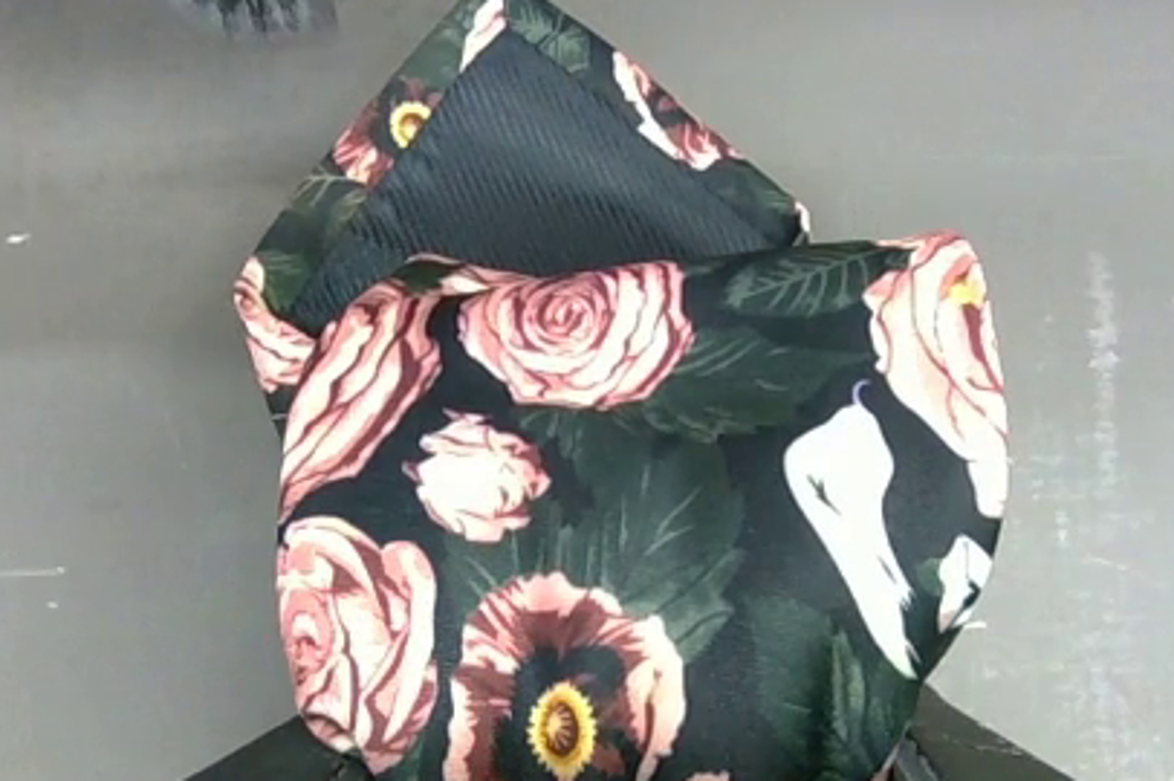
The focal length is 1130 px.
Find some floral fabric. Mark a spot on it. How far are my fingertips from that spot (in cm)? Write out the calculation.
Where the fingertips would meet: at (638, 642), depth ~ 14.9 cm
Floral fabric: at (637, 539), depth ~ 9.1 cm
Ahead = object depth - fingertip depth = 9.1 - 14.9 = -5.8 cm
Right of the fingertips ~ 0.0 cm
Down from the fingertips ~ -1.6 cm
Straight-line distance = sqrt(ahead**2 + right**2 + down**2) = sqrt((-5.8)**2 + 0.0**2 + (-1.6)**2) = 6.0 cm
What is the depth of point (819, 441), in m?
0.095
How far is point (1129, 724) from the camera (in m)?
0.148
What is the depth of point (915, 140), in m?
0.158
